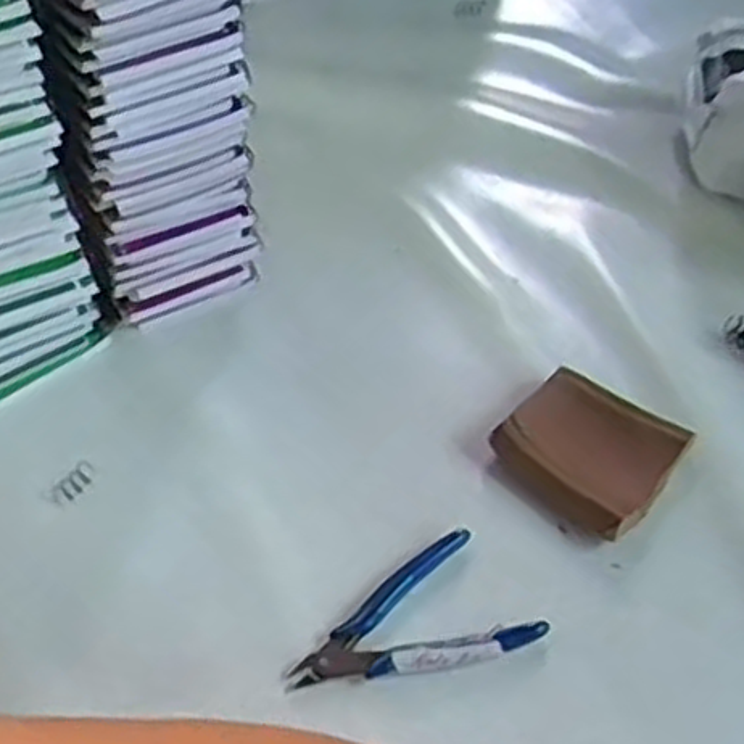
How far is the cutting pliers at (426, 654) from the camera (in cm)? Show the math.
Opposite edges: (287, 690), (549, 624)
Physical size across the line of sight ≈ 13.3 cm
Size in the image = √((549 − 287)² + (690 − 624)²) = 270 px
Focal length ≈ 1080 px
Depth = focal length × physical size / size in the image = 1080 × 13.3 / 270 = 53.2 cm
